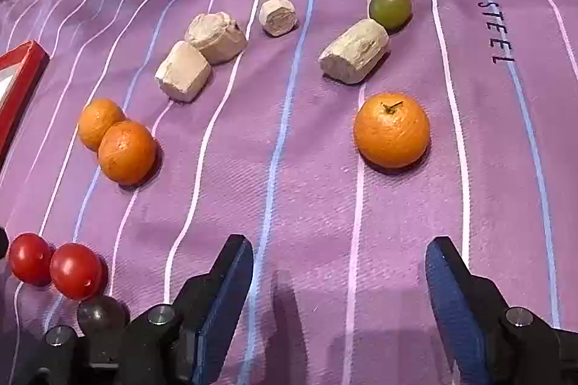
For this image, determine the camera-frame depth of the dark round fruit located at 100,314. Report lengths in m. Approx. 0.136 m.
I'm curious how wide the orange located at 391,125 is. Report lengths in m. Approx. 0.034 m.
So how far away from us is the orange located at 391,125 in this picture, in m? Approx. 0.156 m.
